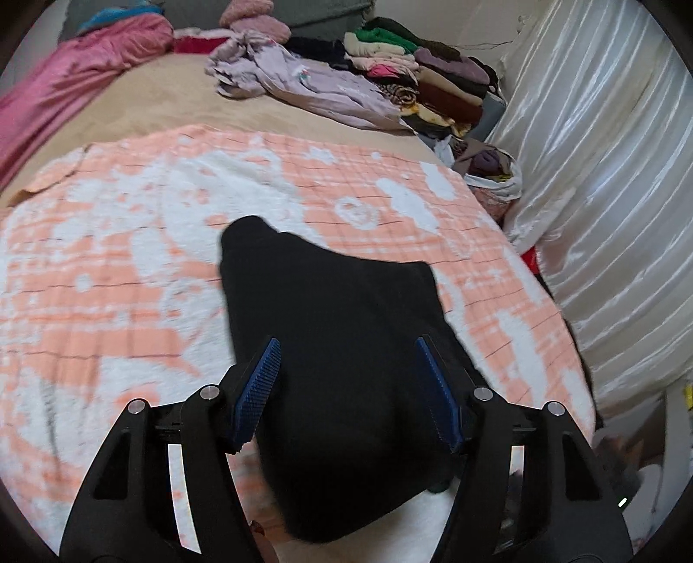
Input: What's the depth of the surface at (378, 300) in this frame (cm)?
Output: 21.6
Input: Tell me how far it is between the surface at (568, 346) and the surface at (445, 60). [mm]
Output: 1690
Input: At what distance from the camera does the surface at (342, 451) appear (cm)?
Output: 12.5
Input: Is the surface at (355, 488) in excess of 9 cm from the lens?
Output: Yep.
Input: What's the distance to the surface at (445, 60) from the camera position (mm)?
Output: 1166
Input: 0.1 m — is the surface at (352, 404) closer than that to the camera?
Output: Nope.
